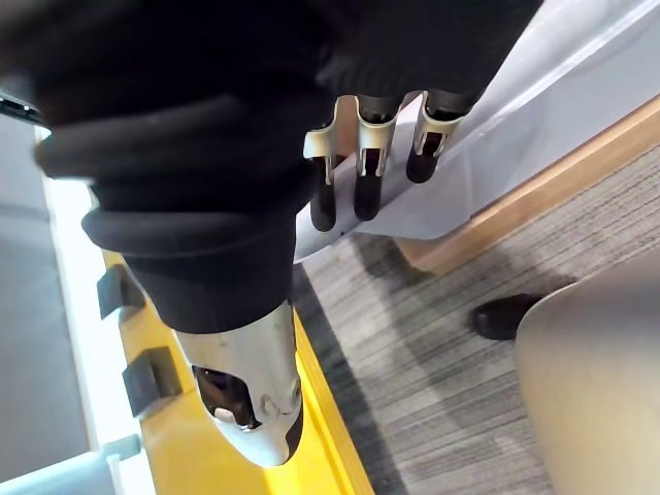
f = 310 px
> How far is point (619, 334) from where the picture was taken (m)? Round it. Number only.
0.15
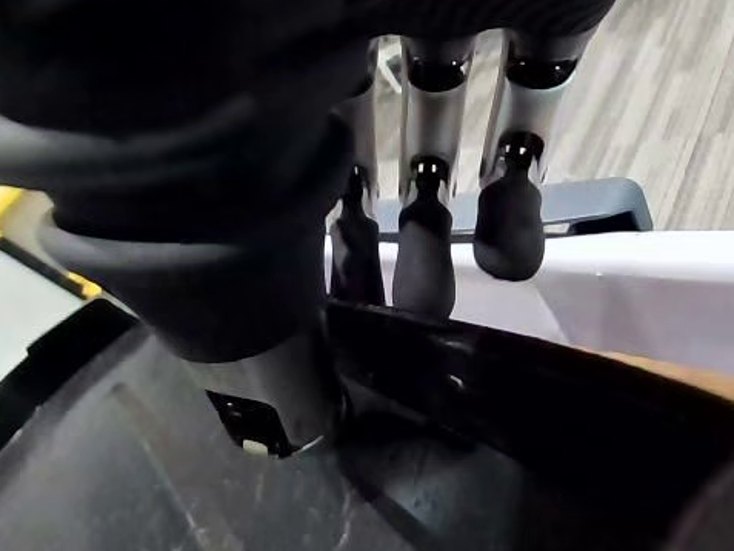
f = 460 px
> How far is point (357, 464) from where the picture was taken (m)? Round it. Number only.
0.10
